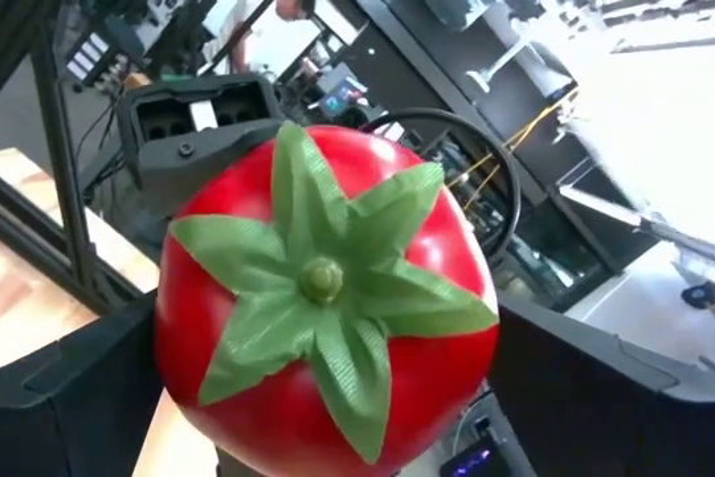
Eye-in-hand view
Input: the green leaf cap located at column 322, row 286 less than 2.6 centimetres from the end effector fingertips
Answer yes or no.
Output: No.
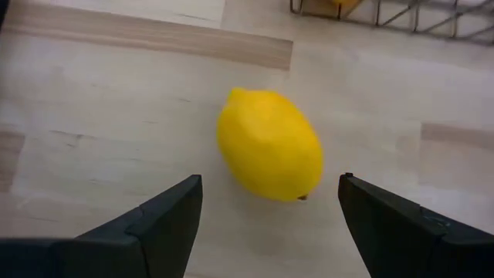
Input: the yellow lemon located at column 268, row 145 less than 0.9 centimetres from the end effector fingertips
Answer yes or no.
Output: No.
